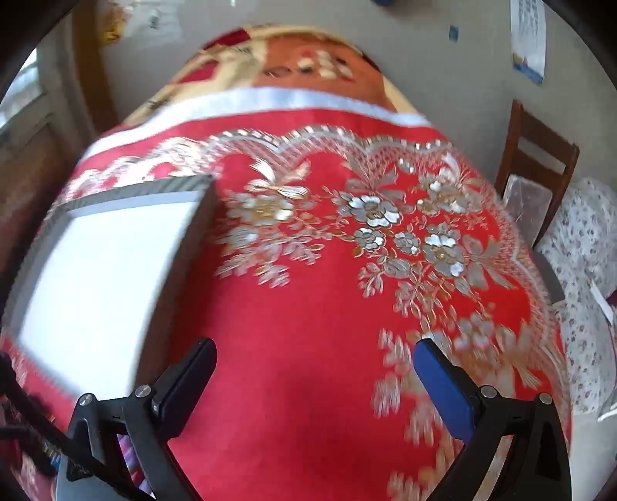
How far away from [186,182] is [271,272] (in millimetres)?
138

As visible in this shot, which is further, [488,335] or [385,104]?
[385,104]

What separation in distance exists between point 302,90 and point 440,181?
23.0 cm

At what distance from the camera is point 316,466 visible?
0.109m

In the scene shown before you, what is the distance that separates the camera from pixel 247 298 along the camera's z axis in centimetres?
17.2

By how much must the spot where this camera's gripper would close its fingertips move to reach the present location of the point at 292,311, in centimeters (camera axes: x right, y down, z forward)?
(-1.4, -1.0, 3.8)

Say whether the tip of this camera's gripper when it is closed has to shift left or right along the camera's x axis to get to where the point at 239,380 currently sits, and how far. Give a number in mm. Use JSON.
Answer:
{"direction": "left", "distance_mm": 47}

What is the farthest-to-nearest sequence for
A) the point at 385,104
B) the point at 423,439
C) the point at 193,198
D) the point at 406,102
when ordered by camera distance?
the point at 406,102 > the point at 385,104 > the point at 193,198 > the point at 423,439

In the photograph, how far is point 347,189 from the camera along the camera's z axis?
0.243 metres

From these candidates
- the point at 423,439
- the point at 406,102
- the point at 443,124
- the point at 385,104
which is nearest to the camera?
the point at 423,439

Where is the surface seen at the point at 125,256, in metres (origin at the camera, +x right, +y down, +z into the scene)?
(-0.191, -0.018, 0.190)

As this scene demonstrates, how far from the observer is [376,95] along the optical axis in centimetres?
31.3

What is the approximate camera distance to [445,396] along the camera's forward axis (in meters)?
0.073

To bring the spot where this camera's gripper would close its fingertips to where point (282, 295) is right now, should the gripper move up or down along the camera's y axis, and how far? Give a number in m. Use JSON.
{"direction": "up", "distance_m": 0.020}

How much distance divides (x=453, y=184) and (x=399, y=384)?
0.245 m

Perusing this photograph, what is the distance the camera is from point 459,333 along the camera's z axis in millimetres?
156

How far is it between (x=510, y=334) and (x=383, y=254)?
143 mm

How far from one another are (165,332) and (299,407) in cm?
10.5

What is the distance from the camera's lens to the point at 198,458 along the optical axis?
0.346 feet

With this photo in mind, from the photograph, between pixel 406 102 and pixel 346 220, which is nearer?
pixel 346 220

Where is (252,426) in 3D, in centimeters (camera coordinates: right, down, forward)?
(-3.6, 9.4, 12.3)

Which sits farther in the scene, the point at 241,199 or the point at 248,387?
the point at 241,199

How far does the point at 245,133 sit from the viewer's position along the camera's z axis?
263mm

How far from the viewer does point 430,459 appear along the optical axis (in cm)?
10.5

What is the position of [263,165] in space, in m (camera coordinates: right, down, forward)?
(-0.056, -0.129, 0.258)

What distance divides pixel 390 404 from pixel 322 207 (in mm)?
183

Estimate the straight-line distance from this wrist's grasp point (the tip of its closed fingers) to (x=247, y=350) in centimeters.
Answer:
5.1
